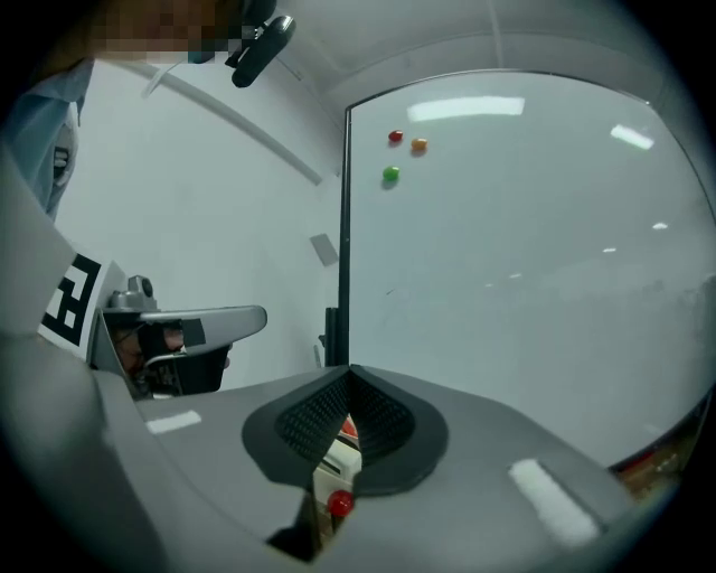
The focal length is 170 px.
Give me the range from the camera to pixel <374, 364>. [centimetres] It's 22.9 centimetres away.
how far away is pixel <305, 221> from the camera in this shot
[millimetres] 1071 millimetres.
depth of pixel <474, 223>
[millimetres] It's about 193 millimetres away.
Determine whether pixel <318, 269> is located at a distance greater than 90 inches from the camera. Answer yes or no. No
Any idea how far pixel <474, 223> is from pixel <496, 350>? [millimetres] They're about 166 millimetres apart.
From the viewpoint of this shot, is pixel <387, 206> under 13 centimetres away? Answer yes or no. No
